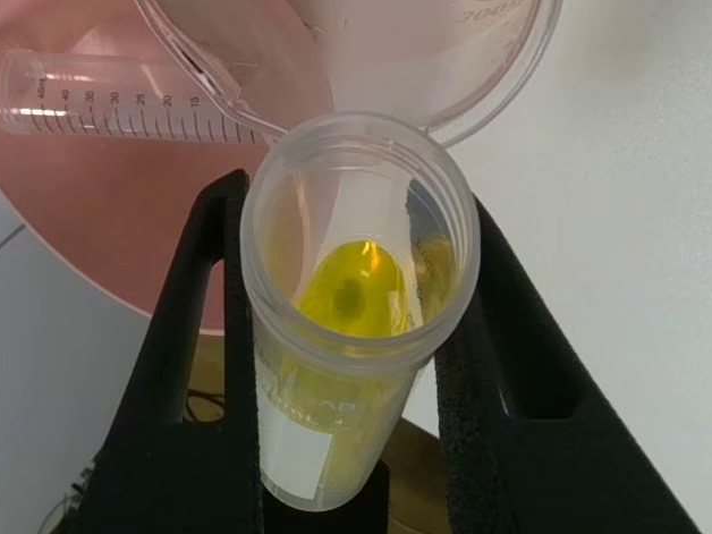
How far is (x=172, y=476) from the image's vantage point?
7.3cm

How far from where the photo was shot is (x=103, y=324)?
61.3 cm

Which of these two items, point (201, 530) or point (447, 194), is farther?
point (447, 194)

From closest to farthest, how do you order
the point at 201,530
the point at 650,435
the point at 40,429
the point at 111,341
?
the point at 201,530 < the point at 650,435 < the point at 40,429 < the point at 111,341

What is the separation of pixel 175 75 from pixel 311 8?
0.053 metres

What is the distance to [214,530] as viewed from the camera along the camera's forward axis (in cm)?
6.9

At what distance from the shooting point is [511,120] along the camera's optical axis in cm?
24.3

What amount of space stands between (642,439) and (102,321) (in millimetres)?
438

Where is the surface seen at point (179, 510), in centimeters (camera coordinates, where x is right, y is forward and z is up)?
(-1.7, 7.0, -2.3)

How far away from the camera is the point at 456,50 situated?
0.233 m

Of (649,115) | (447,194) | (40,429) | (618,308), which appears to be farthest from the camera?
(40,429)

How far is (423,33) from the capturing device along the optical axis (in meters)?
0.236

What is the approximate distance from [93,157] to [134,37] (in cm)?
6.1

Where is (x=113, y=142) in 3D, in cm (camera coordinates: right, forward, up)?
(-10.1, 29.4, 5.2)

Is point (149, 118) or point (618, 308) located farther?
point (618, 308)

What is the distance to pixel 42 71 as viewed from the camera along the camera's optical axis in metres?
0.242

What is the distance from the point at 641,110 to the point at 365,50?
0.090m

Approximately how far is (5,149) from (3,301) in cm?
21.6

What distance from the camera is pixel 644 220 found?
0.248 m

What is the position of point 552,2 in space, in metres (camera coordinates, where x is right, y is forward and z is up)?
(0.027, 0.103, 0.037)

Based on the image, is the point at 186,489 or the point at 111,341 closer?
the point at 186,489

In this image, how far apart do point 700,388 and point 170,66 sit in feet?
0.741

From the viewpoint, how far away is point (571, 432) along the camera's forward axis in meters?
0.079
